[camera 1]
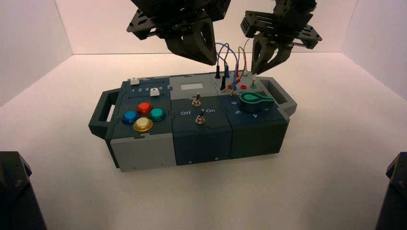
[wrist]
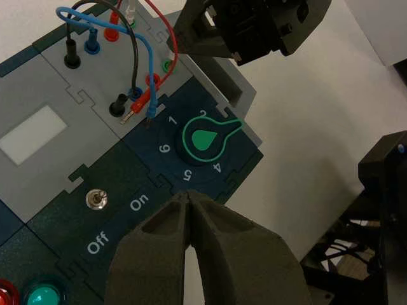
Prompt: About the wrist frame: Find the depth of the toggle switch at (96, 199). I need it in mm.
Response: 223

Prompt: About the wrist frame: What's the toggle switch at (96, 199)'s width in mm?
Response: 17

